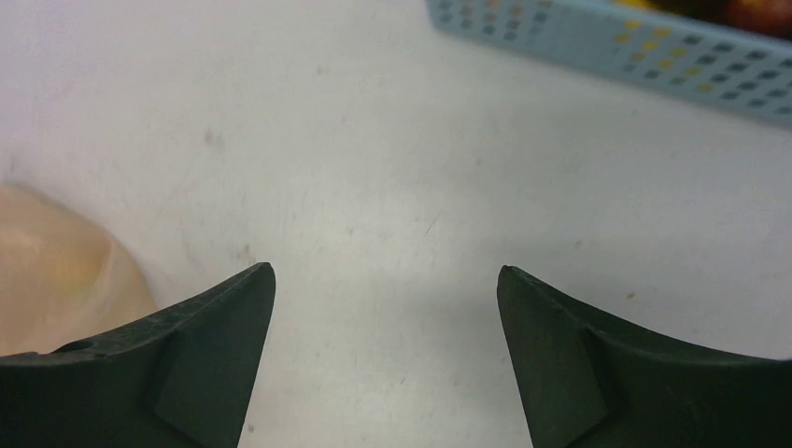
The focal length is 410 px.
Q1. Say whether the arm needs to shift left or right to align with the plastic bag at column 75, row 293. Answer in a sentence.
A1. To line up with the plastic bag at column 75, row 293, the gripper must shift left.

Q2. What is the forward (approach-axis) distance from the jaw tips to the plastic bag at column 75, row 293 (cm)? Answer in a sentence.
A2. In the gripper's forward direction, the gap from the tips to the plastic bag at column 75, row 293 measures 7.0 cm.

